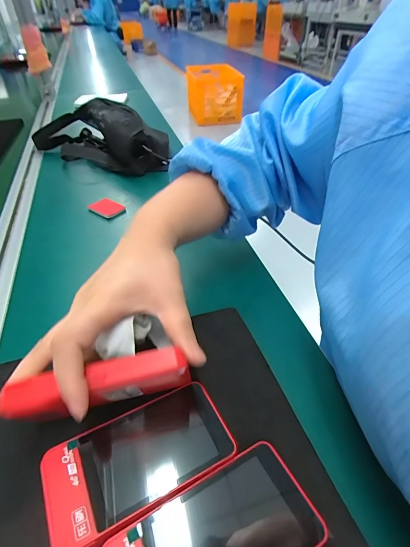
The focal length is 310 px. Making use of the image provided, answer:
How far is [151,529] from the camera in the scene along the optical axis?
355 millimetres

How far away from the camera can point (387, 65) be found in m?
0.189

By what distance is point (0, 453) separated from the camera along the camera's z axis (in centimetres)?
22.5

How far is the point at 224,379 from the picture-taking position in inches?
10.40

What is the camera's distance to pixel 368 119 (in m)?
0.188

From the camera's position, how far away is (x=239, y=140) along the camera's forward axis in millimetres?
328

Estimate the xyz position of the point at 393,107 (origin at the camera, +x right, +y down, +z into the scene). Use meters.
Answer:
(0.109, -0.096, 0.181)

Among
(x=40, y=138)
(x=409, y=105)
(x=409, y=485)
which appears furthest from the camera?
(x=40, y=138)

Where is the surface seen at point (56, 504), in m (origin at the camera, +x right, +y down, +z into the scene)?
(-0.087, 0.136, 0.184)

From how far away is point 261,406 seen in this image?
0.250 metres

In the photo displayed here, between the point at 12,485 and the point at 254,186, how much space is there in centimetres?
31.7

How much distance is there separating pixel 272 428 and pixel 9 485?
0.187 meters

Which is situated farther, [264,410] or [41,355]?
[264,410]

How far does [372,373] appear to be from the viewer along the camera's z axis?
16.3 cm

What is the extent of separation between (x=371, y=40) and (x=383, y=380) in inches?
8.45

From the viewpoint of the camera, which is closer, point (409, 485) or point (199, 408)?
point (409, 485)

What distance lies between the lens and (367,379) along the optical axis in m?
0.167

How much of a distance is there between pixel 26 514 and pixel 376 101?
336 millimetres

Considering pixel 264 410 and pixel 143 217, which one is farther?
pixel 143 217

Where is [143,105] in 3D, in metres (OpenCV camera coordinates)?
(-0.203, -0.558, 1.039)

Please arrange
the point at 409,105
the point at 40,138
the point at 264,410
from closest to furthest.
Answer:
the point at 409,105 < the point at 264,410 < the point at 40,138

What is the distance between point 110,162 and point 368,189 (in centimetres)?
49.8

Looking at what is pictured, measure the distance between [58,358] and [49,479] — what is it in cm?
7.7
